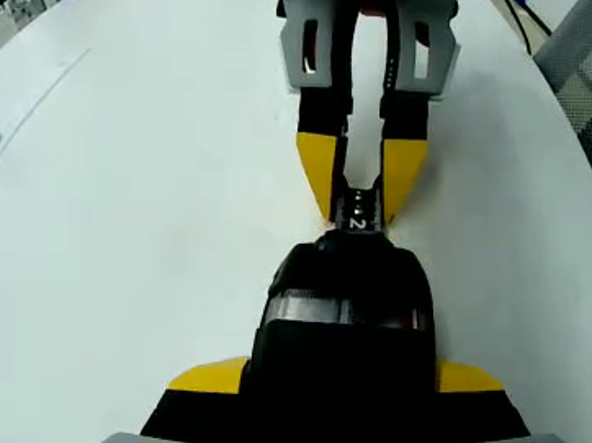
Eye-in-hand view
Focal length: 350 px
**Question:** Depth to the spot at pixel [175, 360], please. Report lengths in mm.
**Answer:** 153

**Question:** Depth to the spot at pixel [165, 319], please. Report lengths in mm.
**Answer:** 166

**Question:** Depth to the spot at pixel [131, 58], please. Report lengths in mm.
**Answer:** 345

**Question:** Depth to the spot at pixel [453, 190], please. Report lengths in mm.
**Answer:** 194

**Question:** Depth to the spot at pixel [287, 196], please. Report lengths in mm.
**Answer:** 202

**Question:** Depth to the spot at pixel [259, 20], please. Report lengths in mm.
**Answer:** 355

